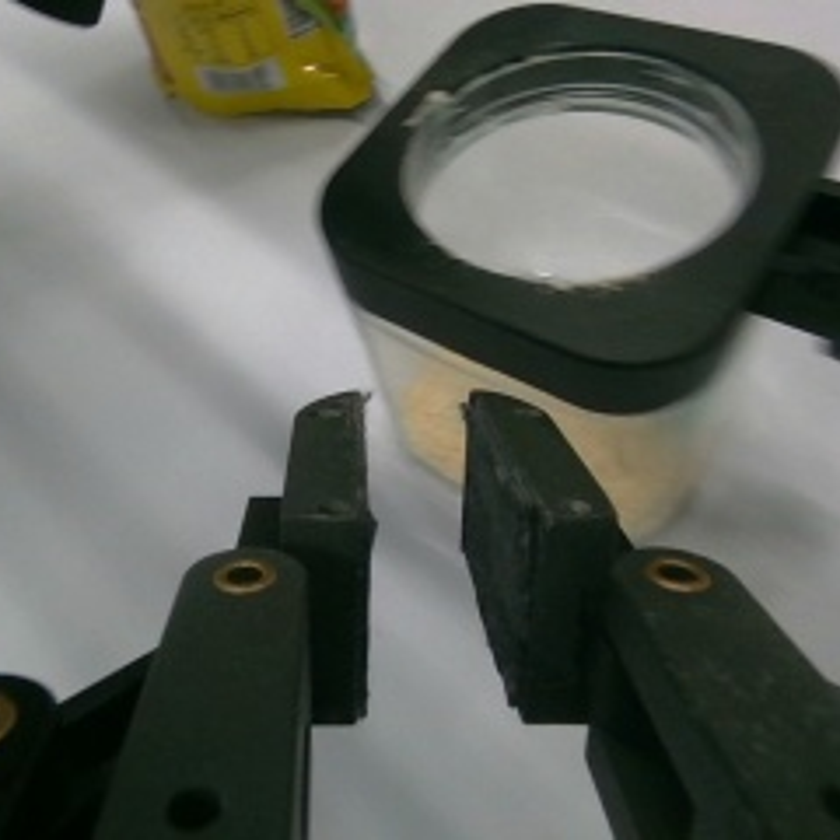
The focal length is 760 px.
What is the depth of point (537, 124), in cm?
14.4
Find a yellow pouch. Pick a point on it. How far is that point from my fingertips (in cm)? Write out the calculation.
Where the fingertips would meet: pixel (415, 463), depth ≈ 11.2 cm
Yellow pouch: pixel (257, 57), depth ≈ 25.0 cm
Forward = object depth − fingertip depth = 25.0 − 11.2 = 13.8 cm
Right of the fingertips ≈ -4.1 cm
Down from the fingertips ≈ -12.5 cm
Distance = √(forward² + right² + down²) = √(13.8² + (-4.1)² + (-12.5)²) = 19.1 cm
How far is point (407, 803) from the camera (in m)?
0.159
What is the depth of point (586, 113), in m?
0.142
